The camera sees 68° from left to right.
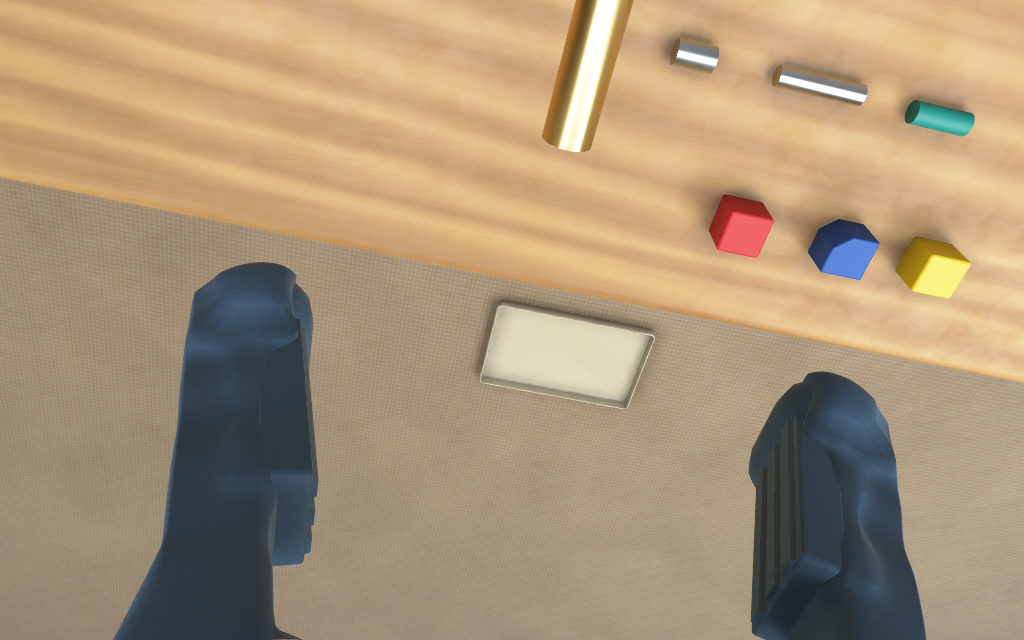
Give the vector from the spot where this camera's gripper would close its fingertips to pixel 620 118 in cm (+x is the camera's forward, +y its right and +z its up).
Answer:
(53.6, 8.9, 18.3)

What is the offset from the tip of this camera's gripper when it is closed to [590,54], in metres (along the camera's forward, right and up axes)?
(0.306, 0.039, 0.158)

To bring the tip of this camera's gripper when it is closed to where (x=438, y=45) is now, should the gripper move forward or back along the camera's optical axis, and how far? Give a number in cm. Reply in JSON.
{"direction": "forward", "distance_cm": 50.5}

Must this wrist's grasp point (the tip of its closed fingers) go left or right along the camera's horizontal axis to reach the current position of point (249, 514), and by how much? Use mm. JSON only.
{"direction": "left", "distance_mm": 32}

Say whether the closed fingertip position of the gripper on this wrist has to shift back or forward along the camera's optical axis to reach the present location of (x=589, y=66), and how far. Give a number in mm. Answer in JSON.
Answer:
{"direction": "forward", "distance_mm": 310}

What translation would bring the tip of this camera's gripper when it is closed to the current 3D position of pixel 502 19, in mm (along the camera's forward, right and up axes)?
(493, -13, 252)

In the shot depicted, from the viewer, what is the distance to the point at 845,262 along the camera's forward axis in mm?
687

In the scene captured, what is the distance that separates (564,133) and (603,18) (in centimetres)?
6.8

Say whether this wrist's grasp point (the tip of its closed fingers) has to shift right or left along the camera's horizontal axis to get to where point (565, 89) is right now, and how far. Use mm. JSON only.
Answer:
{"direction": "right", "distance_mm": 26}

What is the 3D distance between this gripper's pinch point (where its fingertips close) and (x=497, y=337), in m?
1.61

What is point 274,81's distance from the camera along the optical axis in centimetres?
64.6

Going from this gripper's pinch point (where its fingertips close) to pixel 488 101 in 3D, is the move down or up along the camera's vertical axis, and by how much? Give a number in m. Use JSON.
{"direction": "up", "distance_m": 0.196}

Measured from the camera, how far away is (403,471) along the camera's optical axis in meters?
1.97

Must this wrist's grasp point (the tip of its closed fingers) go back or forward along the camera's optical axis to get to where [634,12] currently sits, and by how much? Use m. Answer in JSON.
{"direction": "forward", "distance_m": 0.489}

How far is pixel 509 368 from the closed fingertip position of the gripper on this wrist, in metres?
1.66

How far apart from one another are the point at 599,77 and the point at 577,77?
13mm

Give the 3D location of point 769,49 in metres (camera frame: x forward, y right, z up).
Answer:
(0.626, 0.212, 0.223)

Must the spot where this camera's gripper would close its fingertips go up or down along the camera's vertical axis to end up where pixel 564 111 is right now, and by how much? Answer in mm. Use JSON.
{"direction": "up", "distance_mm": 132}

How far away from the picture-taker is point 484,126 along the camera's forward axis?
0.67 metres
